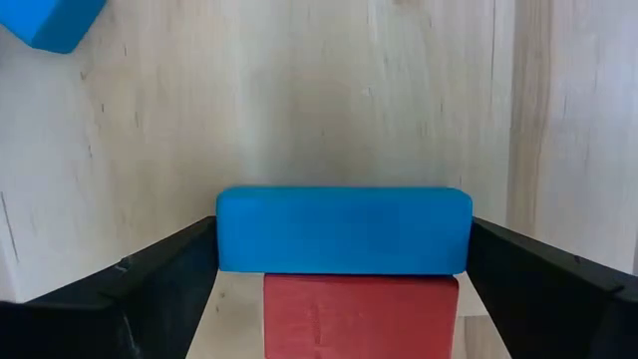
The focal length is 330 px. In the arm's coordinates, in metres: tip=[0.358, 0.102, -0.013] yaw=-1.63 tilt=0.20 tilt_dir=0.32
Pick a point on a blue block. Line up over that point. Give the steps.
Blue block: pixel (326, 230)
Going straight down, the gripper lands at: (349, 231)
Gap right in the image ≈ -0.006 m
Gap up in the image ≈ 0.006 m
Image right, in the arm's axes = (cos(yaw), sin(yaw)) = (cos(-1.63), sin(-1.63)) = (-0.059, -0.998)
Image up, in the arm's axes = (-sin(yaw), cos(yaw)) = (0.998, -0.059)
Move = gap right × image right + gap up × image up = -0.006 × (-0.059, -0.998) + 0.006 × (0.998, -0.059) = (0.006, 0.006) m
Goal = tip + move = (0.358, 0.102) + (0.006, 0.006) = (0.364, 0.108) m
Length of the move = √(0.006² + 0.006²) = 0.008 m
Already lined up (within 0.02 m)? 0.008 < 0.02, so yes
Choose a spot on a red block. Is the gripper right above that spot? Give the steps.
Red block: pixel (337, 317)
Going straight down, the gripper lands at: (349, 231)
Gap right in the image ≈ -0.003 m
Gap up in the image ≈ -0.021 m
Image right, in the arm's axes = (cos(yaw), sin(yaw)) = (cos(-1.63), sin(-1.63)) = (-0.059, -0.998)
Image up, in the arm's axes = (-sin(yaw), cos(yaw)) = (0.998, -0.059)
Move = gap right × image right + gap up × image up = -0.003 × (-0.059, -0.998) + (-0.021) × (0.998, -0.059) = (-0.021, 0.004) m
Goal = tip + move = (0.358, 0.102) + (-0.021, 0.004) = (0.337, 0.106) m
Length of the move = √((-0.021)² + 0.004²) = 0.021 m
Lined up (within 0.02 m)? 0.021 ≥ 0.02, so no
